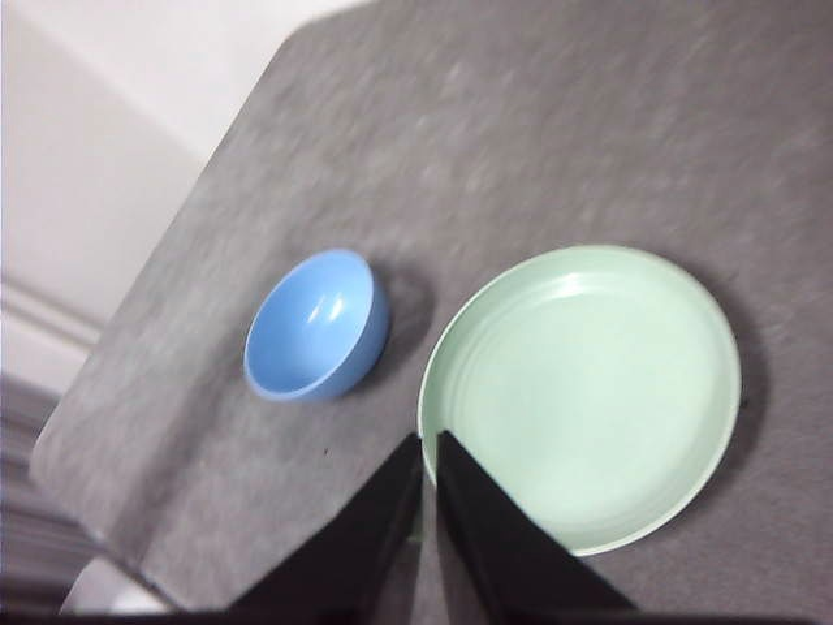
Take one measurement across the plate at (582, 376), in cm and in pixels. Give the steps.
True span ≈ 19.1 cm
Opposite edges: (451, 320), (719, 458)
Apparent span = √((719 − 451)² + (458 − 320)²) = 301 px
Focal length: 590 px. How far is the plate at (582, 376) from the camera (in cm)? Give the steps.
Distance = focal length × true span ÷ apparent span = 590 × 19.1 ÷ 301 = 37.4 cm
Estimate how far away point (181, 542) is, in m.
0.507
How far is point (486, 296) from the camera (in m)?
0.422
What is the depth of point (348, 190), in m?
0.635
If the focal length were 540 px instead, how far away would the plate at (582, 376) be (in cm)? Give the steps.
Distance = focal length × true span ÷ apparent span = 540 × 19.1 ÷ 301 = 34.3 cm
